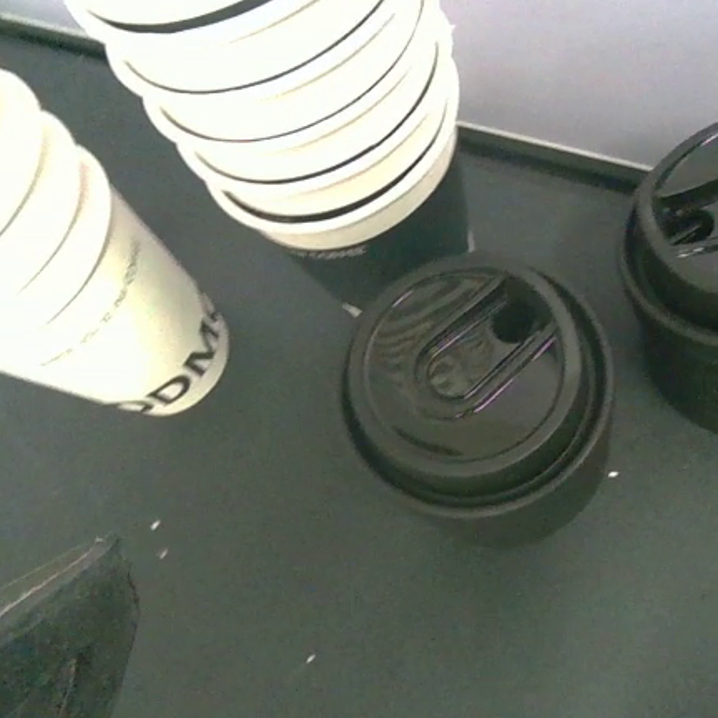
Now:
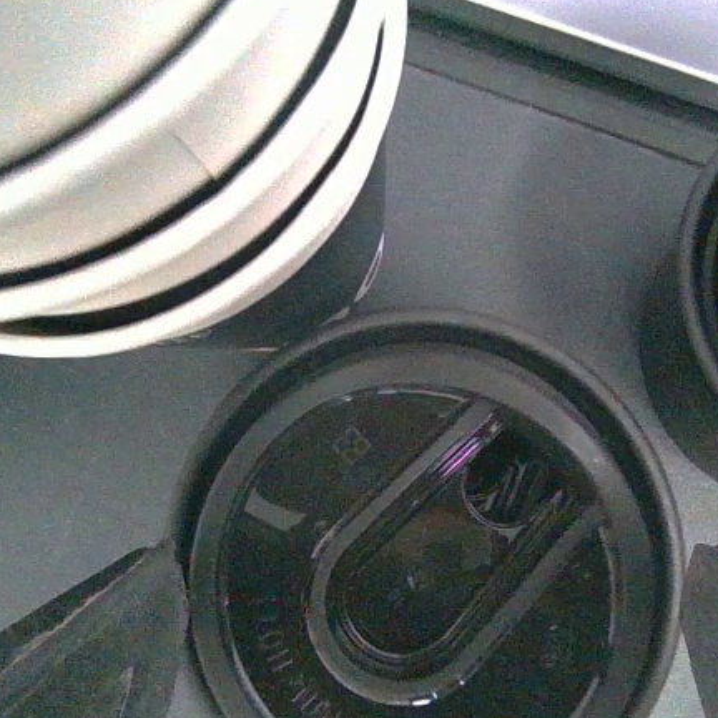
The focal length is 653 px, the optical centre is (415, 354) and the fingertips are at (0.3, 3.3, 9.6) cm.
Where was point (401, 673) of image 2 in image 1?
[454, 402]
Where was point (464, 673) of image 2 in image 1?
[486, 399]
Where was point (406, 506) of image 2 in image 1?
[461, 329]
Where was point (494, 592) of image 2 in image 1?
[504, 369]
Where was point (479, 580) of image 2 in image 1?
[497, 365]
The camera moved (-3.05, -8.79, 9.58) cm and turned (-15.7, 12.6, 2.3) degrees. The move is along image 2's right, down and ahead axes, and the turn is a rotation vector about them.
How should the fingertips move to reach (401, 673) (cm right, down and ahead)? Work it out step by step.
Match in image 1: (454, 402)
Lens distortion: small
Corrected for the turn = (454, 402) rotated by (15.7, -12.6, -2.3) degrees = (306, 221)
Shift in y = 221 − 673 = -452 px
Pixels from centre = 221 − 354 = -133 px
Depth = (focal length × move down − pixels from centre × move ahead) ÷ shift = (653 × (-8.79) − (-133) × 9.58) ÷ (-452) = (-5739.87 − (-1274.14)) ÷ (-452) = -4465.73 ÷ (-452) = 9.9 cm
Right of the camera = (x − centre x) × depth ÷ focal length = (401 − 415) × 9.9 ÷ 653 = -0.2 cm
Down from the camera = (y − centre y) × depth ÷ focal length = (673 − 354) × 9.9 ÷ 653 = 4.8 cm
From the fingertips = (right, down, depth) − fingertips = (-0.2, 4.8, 9.9) − (0.3, 3.3, 9.6) = (-0.5, 1.5, 0.3) cm
Between the fingers? maybe
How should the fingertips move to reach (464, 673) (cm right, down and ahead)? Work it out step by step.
Match in image 1: (486, 399)
Lens distortion: small
Corrected for the turn = (486, 399) rotated by (15.7, -12.6, -2.3) degrees = (339, 217)
Shift in y = 217 − 673 = -456 px
Pixels from centre = 217 − 354 = -137 px
Depth = (focal length × move down − pixels from centre × move ahead) ÷ shift = (653 × (-8.79) − (-137) × 9.58) ÷ (-456) = (-5739.87 − (-1312.46)) ÷ (-456) = -4427.41 ÷ (-456) = 9.7 cm
Right of the camera = (x − centre x) × depth ÷ focal length = (464 − 415) × 9.7 ÷ 653 = 0.7 cm
Down from the camera = (y − centre y) × depth ÷ focal length = (673 − 354) × 9.7 ÷ 653 = 4.7 cm
From the fingertips = (right, down, depth) − fingertips = (0.7, 4.7, 9.7) − (0.3, 3.3, 9.6) = (0.4, 1.4, 0.1) cm
Between the fingers? maybe
